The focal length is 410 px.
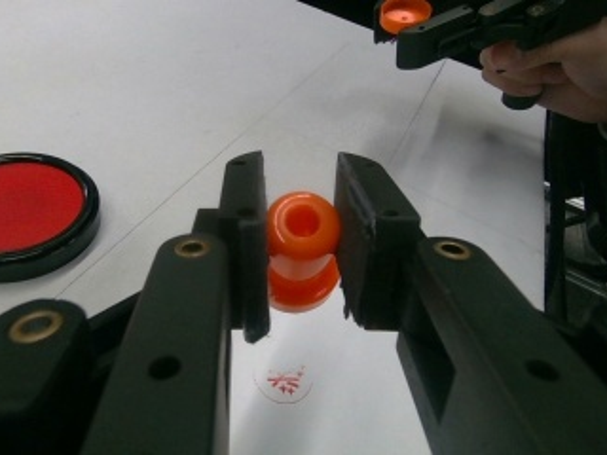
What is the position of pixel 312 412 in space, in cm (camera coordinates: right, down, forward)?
(0.3, 7.0, 15.6)

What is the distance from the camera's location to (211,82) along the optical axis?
0.990 feet

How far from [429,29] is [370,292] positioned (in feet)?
0.604

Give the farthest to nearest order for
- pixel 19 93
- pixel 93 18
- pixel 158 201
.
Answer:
pixel 93 18 → pixel 19 93 → pixel 158 201

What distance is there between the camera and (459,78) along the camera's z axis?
421 mm

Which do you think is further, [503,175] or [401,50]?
[503,175]

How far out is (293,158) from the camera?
264 mm

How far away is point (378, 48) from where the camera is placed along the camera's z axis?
1.388 ft

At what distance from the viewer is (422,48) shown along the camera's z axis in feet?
0.731

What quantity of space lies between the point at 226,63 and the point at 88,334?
1.017ft

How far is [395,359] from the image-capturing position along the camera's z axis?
0.182 meters

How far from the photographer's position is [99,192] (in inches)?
7.97

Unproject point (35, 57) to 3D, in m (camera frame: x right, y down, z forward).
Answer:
(-0.185, -0.117, 0.268)

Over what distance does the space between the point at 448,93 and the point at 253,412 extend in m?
0.341

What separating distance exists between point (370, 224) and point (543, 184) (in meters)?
0.292

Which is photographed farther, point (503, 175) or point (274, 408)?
point (503, 175)

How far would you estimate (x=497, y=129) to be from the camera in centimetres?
36.2

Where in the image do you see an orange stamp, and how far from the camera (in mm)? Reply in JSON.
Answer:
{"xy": [302, 251], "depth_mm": 96}
